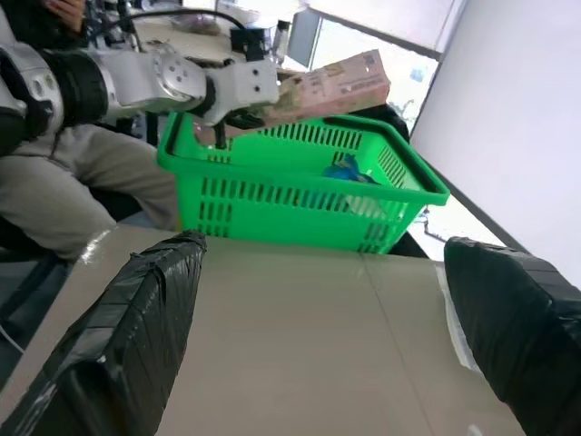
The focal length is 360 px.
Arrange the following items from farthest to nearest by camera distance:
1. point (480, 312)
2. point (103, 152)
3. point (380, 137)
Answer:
1. point (103, 152)
2. point (380, 137)
3. point (480, 312)

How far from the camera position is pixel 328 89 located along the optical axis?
1.398ft

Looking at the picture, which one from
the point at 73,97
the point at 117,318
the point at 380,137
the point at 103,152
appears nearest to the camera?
the point at 117,318

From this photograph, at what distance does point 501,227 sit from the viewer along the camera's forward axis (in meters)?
0.78

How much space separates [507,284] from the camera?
74 millimetres

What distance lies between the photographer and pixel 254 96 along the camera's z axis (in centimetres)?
37.9

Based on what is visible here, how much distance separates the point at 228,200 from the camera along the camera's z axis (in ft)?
1.49

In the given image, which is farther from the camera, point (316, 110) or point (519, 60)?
point (519, 60)

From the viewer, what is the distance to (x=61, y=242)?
83.5 centimetres

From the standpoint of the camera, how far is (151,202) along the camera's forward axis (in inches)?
39.85

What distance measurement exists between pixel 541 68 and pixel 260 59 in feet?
2.24

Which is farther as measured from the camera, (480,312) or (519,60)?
(519,60)

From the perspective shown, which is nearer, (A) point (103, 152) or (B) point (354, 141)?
(B) point (354, 141)

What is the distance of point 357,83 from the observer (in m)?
0.42

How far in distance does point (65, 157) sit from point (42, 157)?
5.2cm

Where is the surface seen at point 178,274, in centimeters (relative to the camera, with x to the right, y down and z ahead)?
(-2.5, 1.3, 8.1)

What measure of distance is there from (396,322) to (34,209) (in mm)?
816

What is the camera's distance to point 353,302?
449 millimetres

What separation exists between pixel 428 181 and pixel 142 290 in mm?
506

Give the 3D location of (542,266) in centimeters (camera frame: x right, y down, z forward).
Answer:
(5.3, 1.0, 7.4)

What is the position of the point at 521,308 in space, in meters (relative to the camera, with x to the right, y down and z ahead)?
(0.046, 0.017, 0.070)

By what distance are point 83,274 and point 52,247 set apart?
22.12 inches

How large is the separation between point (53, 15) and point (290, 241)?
860 millimetres
